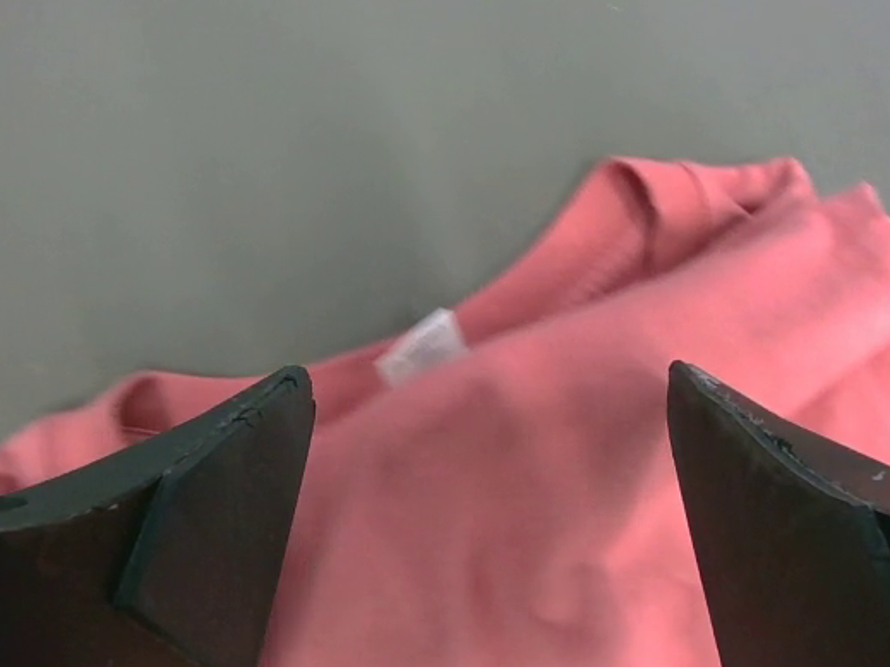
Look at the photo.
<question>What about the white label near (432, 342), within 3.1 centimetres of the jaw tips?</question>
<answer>Nope</answer>
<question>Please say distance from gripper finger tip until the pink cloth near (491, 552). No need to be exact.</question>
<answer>4 centimetres</answer>
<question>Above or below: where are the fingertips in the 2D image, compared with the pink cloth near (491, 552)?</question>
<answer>Above</answer>
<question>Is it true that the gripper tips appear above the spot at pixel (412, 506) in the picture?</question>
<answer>Yep</answer>
